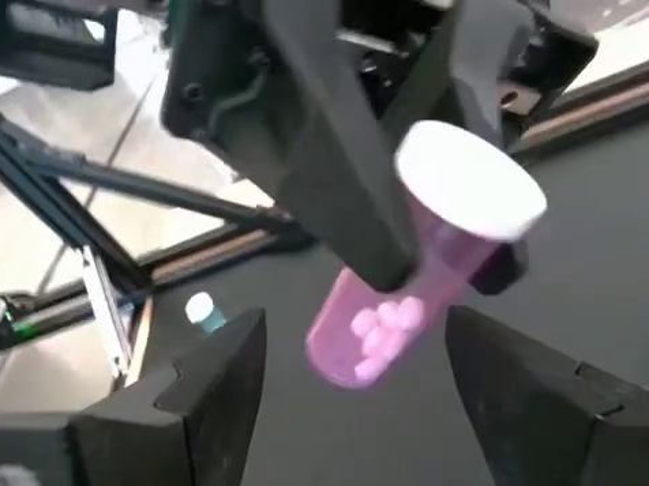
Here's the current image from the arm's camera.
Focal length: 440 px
How far are the tips of the gripper jaws from the pink bottle located at (476, 198)?
=> Approximately 4.7 centimeters
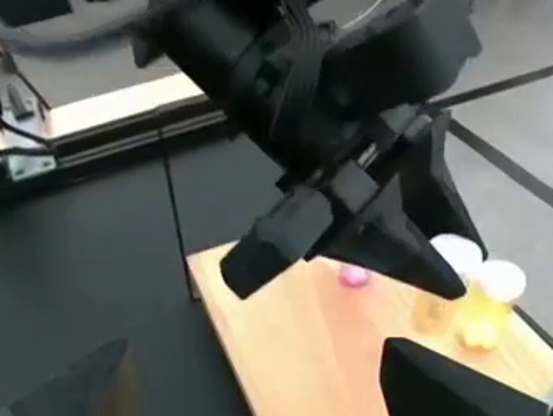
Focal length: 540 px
How far are the tips of the gripper jaws from the yellow bottle located at (496, 282)?
=> Approximately 27.0 centimeters
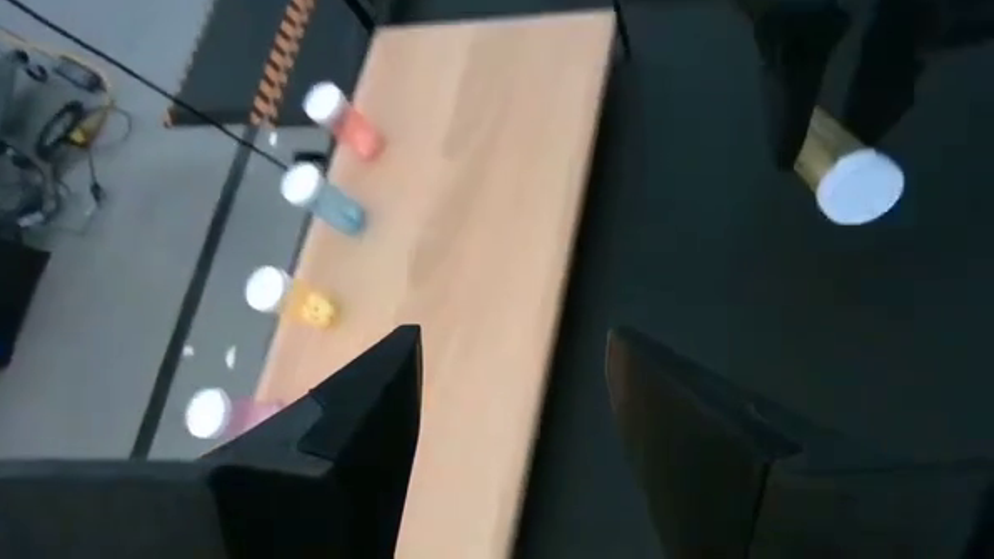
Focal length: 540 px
How far are the tips of the gripper jaws from the white cap located at (863, 184)?
=> Approximately 17.3 centimeters
